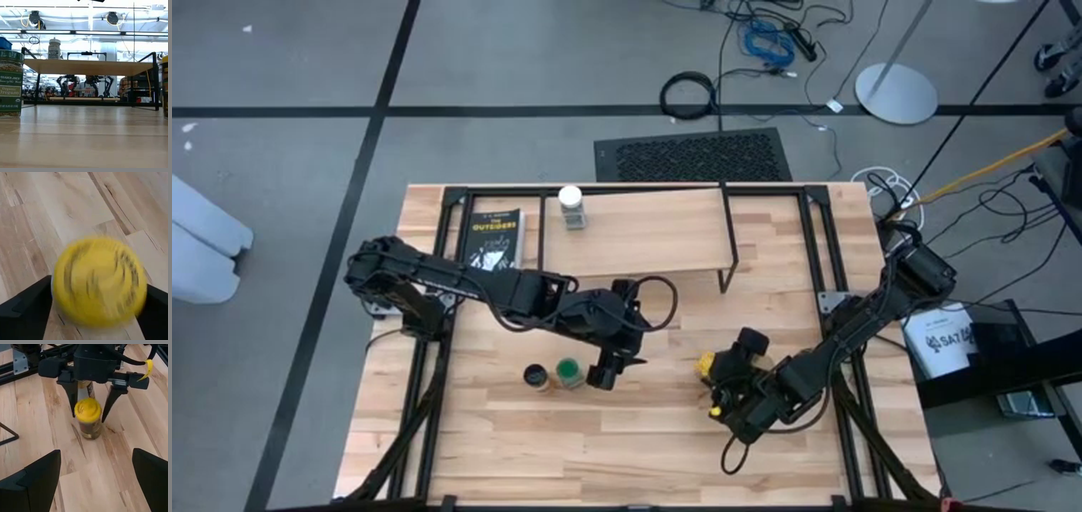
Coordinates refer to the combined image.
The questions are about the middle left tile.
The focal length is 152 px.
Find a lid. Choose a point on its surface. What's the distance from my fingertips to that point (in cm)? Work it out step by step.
Where the fingertips would meet: pixel (91, 283), depth ≈ 10.9 cm
Lid: pixel (99, 282), depth ≈ 7.4 cm
Ahead = object depth − fingertip depth = 7.4 − 10.9 = -3.5 cm
Right of the fingertips ≈ 0.0 cm
Down from the fingertips ≈ -0.6 cm
Distance = √(ahead² + right² + down²) = √((-3.5)² + 0.0² + (-0.6)²) = 3.6 cm
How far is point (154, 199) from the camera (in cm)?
25.5
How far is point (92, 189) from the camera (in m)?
0.241
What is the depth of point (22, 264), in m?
0.182
